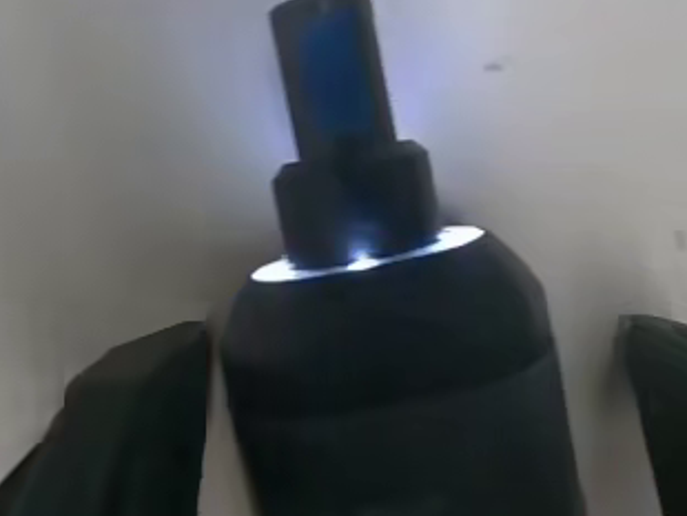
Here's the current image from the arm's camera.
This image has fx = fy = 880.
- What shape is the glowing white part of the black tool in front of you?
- A thin, curved, ring-like band
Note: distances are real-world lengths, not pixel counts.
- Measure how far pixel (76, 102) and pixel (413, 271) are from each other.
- Roughly 0.048 metres.
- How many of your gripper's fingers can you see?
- Two
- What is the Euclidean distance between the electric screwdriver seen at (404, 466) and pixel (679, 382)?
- Roughly 0.030 metres.
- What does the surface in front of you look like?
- It is a plain, pale grey or whitish surface with a few faint marks.
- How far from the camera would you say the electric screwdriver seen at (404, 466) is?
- Roughly 0.081 metres.
